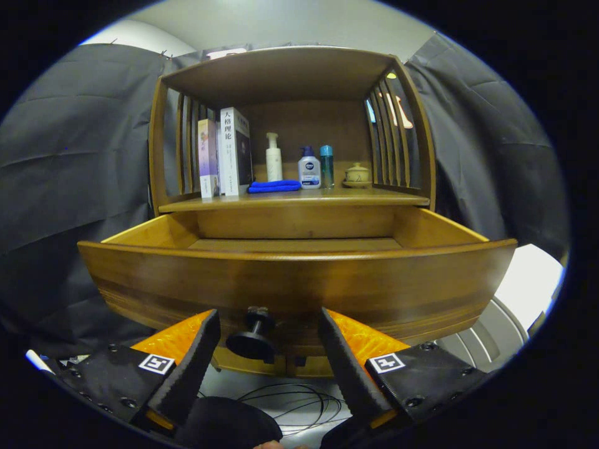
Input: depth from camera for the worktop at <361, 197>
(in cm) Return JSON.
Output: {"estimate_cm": 33.7}
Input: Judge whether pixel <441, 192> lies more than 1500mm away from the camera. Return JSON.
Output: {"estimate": false}
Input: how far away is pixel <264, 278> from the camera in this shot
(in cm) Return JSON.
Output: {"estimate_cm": 14.0}
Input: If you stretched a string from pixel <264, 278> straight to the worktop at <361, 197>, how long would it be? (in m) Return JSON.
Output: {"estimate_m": 0.256}
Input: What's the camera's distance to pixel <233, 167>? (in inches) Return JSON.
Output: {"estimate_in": 18.1}
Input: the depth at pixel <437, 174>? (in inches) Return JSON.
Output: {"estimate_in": 35.0}
